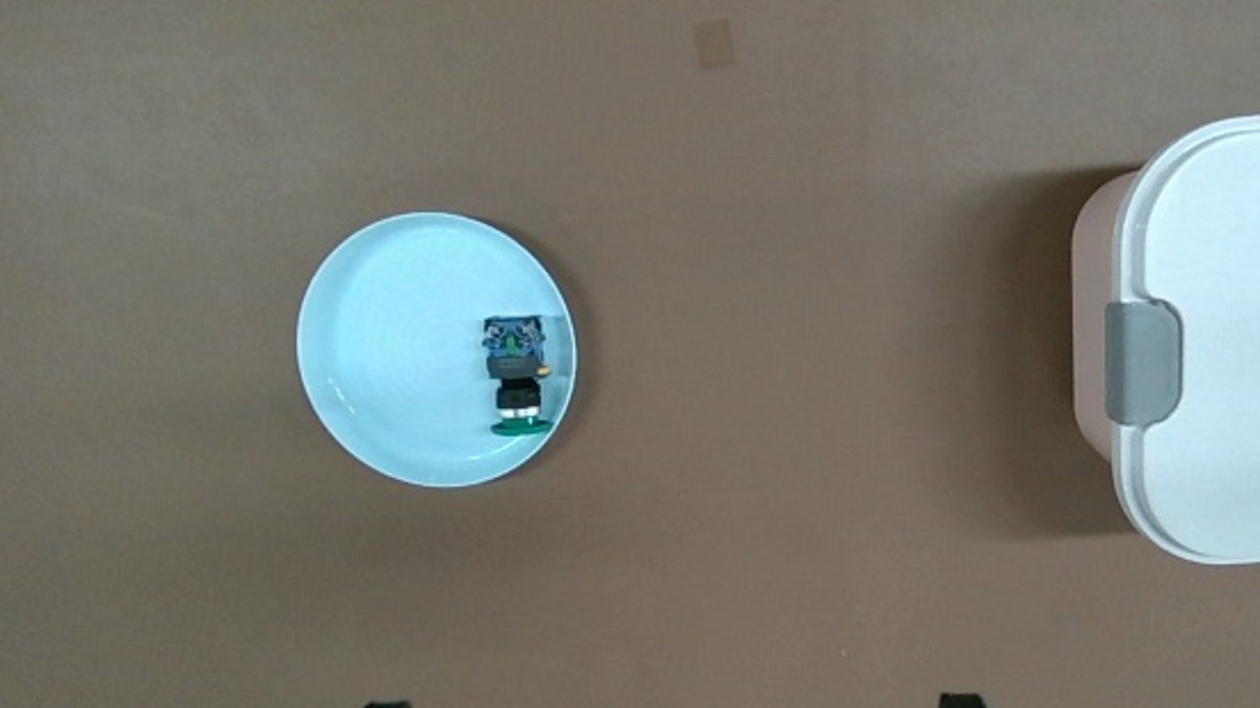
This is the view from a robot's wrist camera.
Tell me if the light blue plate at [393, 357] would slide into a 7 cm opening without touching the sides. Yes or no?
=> no
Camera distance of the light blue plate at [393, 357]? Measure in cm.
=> 60.2 cm
